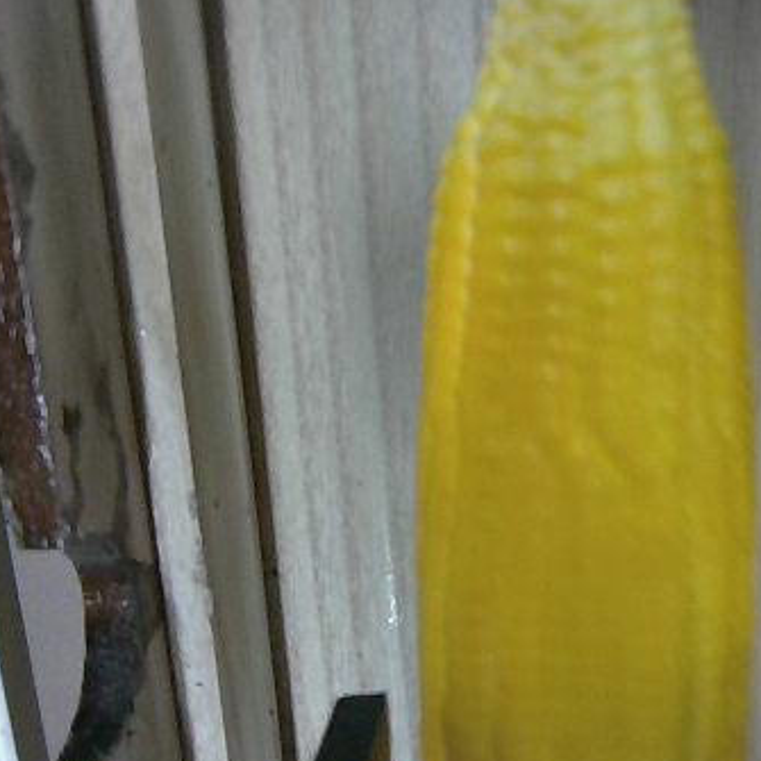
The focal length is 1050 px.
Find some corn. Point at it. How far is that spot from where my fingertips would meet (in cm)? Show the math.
Where the fingertips would meet: pixel (605, 741), depth ≈ 16.0 cm
Corn: pixel (587, 494), depth ≈ 14.8 cm
Forward = object depth - fingertip depth = 14.8 - 16.0 = -1.2 cm
Right of the fingertips ≈ -0.4 cm
Down from the fingertips ≈ -3.9 cm
Distance = sqrt(forward^2 + right^2 + down^2) = sqrt((-1.2)^2 + (-0.4)^2 + (-3.9)^2) = 4.1 cm
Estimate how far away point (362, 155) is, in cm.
17.3
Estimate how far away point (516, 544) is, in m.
0.148
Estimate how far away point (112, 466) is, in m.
0.178
